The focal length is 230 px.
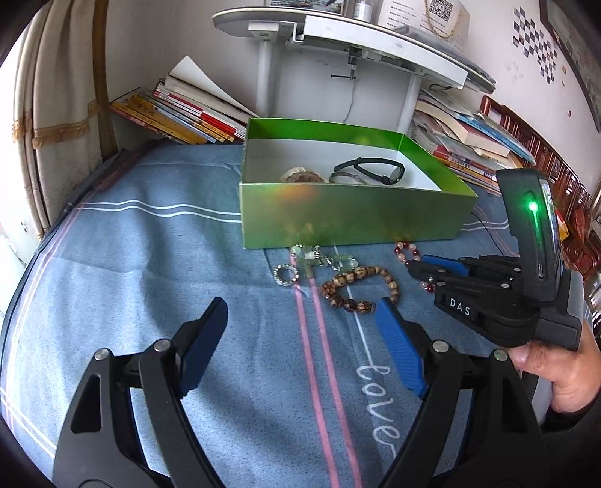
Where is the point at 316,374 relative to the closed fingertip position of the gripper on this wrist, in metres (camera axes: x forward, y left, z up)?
(0.010, -0.012, -0.060)

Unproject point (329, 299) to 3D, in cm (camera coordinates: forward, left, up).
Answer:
(18.6, -2.5, -5.1)

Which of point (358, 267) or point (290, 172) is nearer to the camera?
point (358, 267)

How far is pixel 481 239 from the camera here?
0.920 feet

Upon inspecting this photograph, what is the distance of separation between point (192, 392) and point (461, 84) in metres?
0.466

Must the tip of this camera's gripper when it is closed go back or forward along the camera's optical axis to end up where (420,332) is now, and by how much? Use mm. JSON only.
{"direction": "back", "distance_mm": 51}

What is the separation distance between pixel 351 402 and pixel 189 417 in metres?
0.109

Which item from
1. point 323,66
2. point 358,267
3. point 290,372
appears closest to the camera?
point 290,372

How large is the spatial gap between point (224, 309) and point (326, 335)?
9.2 cm

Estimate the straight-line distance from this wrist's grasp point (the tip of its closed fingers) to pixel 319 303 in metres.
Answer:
0.059

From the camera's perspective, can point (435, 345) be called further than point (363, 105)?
No

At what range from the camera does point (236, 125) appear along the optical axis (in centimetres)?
37.8

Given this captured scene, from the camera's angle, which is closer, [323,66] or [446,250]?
[446,250]

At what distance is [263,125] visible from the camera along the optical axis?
0.319 metres

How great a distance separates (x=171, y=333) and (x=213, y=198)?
17.7cm

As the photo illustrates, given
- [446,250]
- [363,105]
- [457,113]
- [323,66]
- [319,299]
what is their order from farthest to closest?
[363,105], [323,66], [457,113], [446,250], [319,299]

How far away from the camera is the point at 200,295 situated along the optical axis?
0.572 feet

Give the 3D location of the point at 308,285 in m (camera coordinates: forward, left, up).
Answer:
(0.197, -0.008, -0.041)

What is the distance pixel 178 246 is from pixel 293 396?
173 millimetres

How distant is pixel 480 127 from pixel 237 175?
46.1cm

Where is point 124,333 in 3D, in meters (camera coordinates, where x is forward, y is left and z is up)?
(0.132, 0.139, -0.076)

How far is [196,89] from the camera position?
0.300 m

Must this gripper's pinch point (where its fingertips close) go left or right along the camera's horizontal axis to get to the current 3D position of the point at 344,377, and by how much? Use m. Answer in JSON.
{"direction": "right", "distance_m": 0.032}

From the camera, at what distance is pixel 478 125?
0.306 metres

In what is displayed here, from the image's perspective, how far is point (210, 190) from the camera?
28.4cm

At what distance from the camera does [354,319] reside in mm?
177

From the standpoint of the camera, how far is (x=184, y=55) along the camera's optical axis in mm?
358
